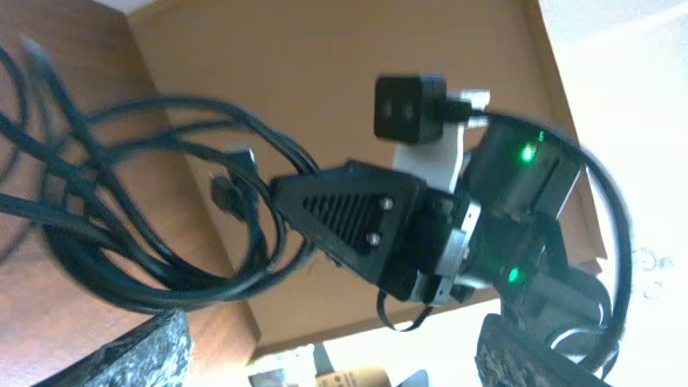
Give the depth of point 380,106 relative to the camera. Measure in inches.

10.0

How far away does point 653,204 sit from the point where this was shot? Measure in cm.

208.9

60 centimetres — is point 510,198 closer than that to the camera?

yes

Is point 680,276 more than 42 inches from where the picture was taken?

yes

